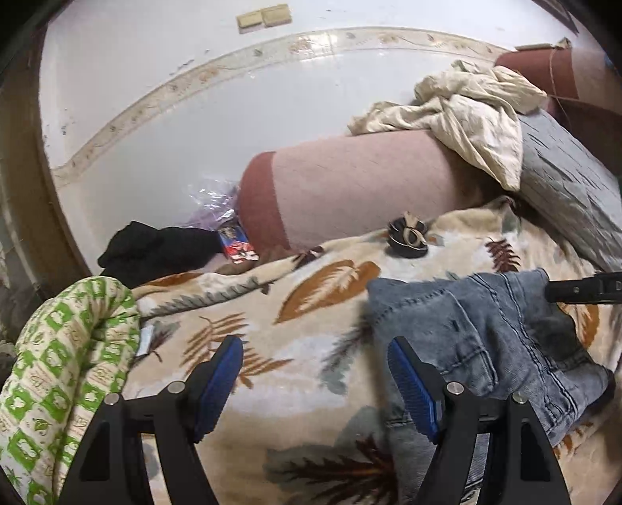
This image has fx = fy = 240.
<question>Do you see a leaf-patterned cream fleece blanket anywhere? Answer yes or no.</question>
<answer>Yes</answer>
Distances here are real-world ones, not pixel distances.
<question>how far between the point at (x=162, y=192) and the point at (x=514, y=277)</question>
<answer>924 mm</answer>
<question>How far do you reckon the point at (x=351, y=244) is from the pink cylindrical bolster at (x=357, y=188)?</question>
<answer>120 mm</answer>
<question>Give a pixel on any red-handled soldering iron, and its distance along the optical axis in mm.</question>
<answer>The camera can't see the red-handled soldering iron from here.</answer>
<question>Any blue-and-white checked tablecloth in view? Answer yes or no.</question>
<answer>No</answer>
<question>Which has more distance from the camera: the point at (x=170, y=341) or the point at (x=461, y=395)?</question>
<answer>The point at (x=170, y=341)</answer>
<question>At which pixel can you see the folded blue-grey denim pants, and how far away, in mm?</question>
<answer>(x=488, y=342), 135 mm</answer>
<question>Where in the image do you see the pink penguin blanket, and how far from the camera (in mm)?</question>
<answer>I can't find the pink penguin blanket in this picture.</answer>
